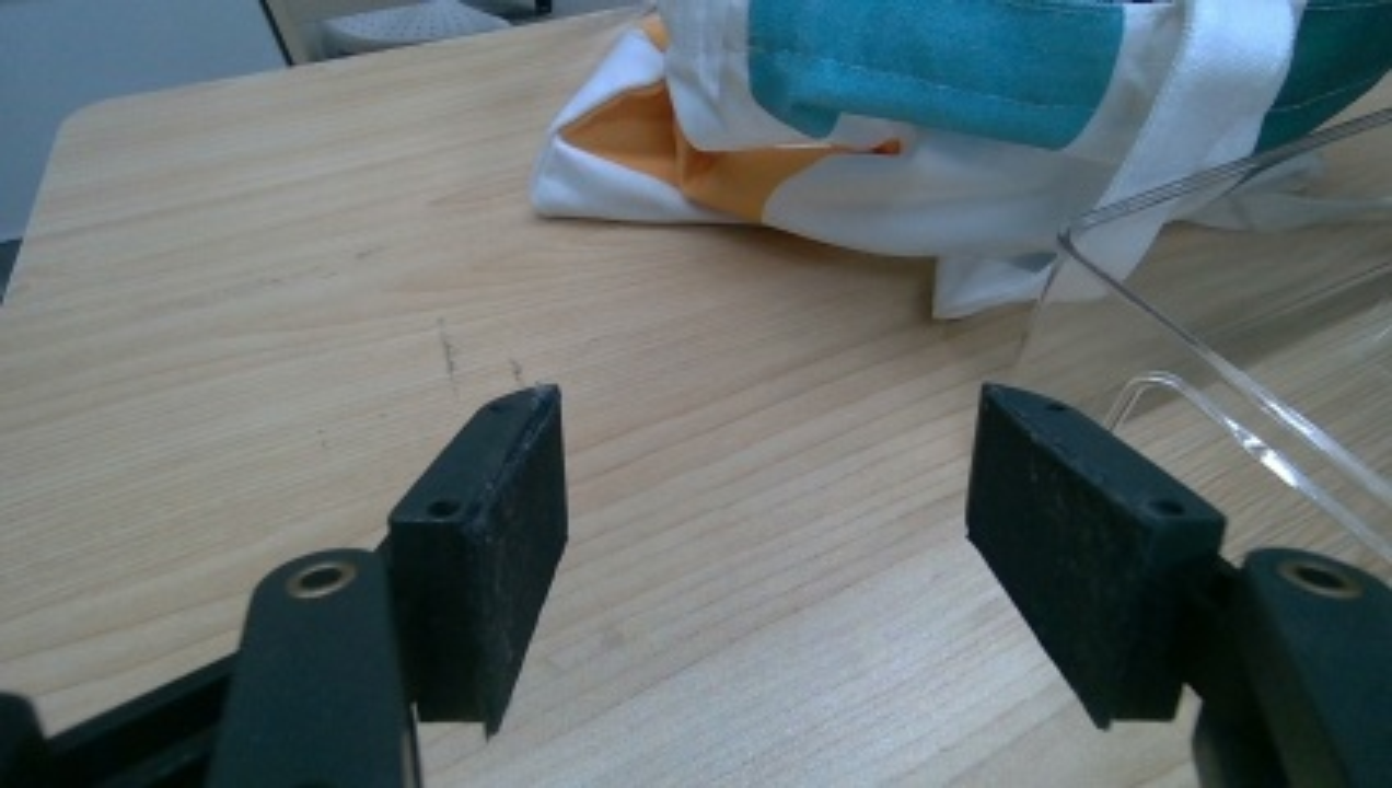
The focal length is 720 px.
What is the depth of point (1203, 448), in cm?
21.5
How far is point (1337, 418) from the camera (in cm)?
22.3
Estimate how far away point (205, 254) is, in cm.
29.2
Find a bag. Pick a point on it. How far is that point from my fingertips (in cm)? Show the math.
Where the fingertips would meet: at (757, 441), depth ≈ 11.4 cm
Bag: at (891, 126), depth ≈ 20.5 cm
Ahead = object depth - fingertip depth = 20.5 - 11.4 = 9.1 cm
Right of the fingertips ≈ 4.7 cm
Down from the fingertips ≈ -8.5 cm
Total distance = sqrt(ahead^2 + right^2 + down^2) = sqrt(9.1^2 + 4.7^2 + (-8.5)^2) = 13.3 cm
